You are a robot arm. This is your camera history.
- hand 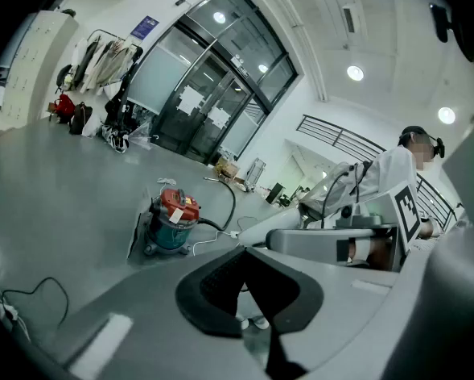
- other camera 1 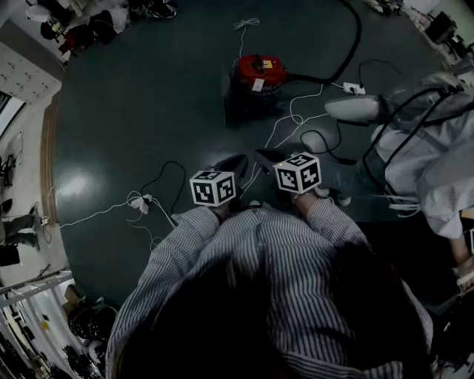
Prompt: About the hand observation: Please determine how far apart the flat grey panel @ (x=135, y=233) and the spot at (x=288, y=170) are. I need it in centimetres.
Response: 646 cm

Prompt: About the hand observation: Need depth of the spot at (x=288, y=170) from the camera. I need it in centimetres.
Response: 597 cm

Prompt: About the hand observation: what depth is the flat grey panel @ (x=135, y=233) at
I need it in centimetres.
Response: 49 cm

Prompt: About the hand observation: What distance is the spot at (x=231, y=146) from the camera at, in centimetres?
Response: 373 cm

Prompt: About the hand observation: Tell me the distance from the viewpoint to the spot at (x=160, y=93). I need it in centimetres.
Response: 191 cm

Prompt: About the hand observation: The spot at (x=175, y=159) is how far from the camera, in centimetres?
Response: 248 cm

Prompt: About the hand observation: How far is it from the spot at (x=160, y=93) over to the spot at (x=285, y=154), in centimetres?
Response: 490 cm

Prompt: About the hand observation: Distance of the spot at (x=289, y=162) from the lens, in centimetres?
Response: 563 cm

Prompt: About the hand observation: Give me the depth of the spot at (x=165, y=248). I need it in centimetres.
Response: 74 cm

